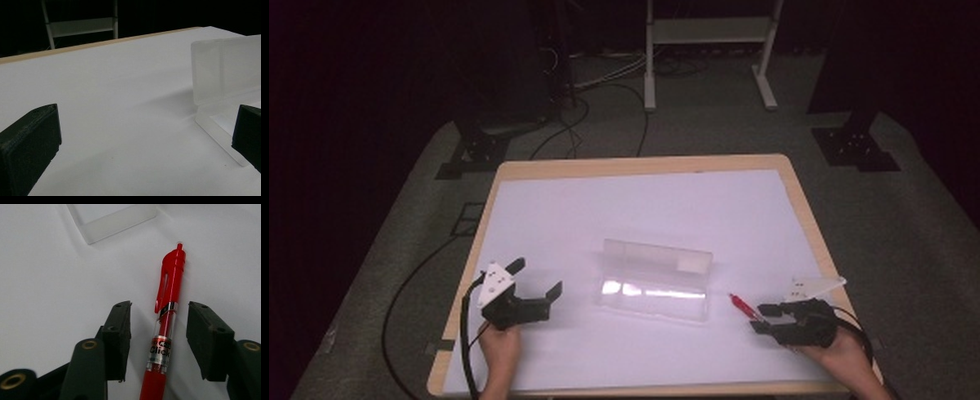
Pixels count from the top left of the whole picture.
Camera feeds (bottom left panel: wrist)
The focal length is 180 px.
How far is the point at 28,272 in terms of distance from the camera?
0.509ft

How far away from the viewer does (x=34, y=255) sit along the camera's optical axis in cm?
16.3

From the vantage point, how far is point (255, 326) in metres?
0.104

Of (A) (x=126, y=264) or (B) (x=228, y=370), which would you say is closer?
(B) (x=228, y=370)

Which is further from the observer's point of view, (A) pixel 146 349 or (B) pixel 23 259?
(B) pixel 23 259

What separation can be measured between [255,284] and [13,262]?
0.197 meters

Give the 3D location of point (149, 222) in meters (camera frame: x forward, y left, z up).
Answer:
(0.161, -0.018, 0.073)

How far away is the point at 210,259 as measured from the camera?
0.132m

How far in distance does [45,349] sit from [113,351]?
0.235 ft

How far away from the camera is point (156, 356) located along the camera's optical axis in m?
0.099

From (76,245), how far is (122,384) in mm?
122

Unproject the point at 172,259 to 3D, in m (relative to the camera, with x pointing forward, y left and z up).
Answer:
(0.127, -0.031, 0.031)

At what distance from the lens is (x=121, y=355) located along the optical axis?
0.071 m

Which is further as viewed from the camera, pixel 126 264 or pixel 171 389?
pixel 126 264

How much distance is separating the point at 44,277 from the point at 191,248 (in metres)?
0.122

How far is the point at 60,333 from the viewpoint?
0.406 feet

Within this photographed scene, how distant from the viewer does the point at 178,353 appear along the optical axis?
0.105 meters
